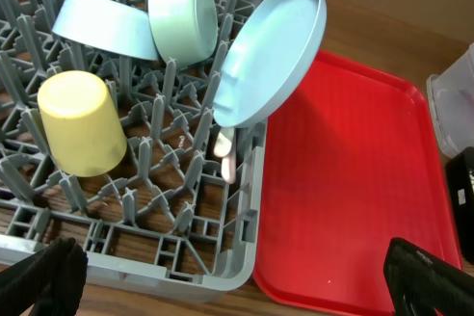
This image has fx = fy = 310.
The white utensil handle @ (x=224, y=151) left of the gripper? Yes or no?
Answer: yes
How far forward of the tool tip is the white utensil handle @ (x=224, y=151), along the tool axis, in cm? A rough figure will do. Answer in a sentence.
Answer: Along the tool axis, the white utensil handle @ (x=224, y=151) sits beyond the tool tip by 24 cm.
